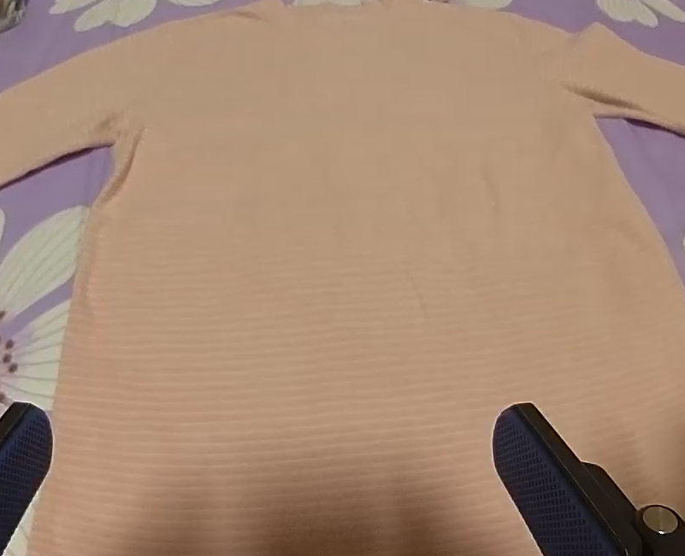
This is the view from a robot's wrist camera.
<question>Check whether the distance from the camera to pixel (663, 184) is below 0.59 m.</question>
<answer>yes</answer>
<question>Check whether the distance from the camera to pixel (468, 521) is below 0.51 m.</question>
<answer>yes</answer>
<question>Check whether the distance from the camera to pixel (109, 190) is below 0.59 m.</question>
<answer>yes</answer>
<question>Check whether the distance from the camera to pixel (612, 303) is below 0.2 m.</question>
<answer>no</answer>
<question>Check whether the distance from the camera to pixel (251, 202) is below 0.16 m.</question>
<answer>no</answer>
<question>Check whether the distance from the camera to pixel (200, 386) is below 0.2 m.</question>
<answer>no</answer>
